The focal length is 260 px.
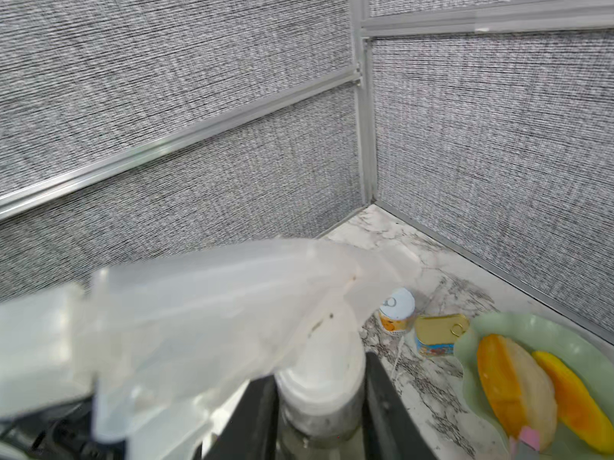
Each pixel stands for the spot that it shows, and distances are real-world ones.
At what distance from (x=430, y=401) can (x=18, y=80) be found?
0.817 m

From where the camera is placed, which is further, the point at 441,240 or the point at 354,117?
the point at 354,117

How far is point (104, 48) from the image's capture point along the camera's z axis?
0.442 meters

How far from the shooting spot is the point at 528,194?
1.569 ft

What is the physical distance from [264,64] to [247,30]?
66 mm

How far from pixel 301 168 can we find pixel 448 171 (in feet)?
1.263

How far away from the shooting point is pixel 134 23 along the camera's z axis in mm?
446

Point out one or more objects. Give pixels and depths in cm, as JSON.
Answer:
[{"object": "flat gold-topped tin", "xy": [439, 333], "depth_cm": 46.9}, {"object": "white lid", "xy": [396, 308], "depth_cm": 50.9}, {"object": "pale green plate", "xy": [593, 371], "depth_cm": 37.9}]

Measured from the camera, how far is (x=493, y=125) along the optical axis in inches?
18.82

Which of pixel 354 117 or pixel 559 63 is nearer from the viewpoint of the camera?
pixel 559 63

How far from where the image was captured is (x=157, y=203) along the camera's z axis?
1.927 feet

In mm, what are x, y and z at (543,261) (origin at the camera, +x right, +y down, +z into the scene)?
(492, 60, 506)

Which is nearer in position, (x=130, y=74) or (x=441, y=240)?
(x=130, y=74)

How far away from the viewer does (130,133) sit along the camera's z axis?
0.510 metres

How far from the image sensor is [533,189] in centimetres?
46.7

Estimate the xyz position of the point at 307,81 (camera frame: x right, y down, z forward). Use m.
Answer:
(0.002, -0.344, 0.633)

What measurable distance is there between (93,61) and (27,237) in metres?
0.320

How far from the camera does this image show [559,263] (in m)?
0.482
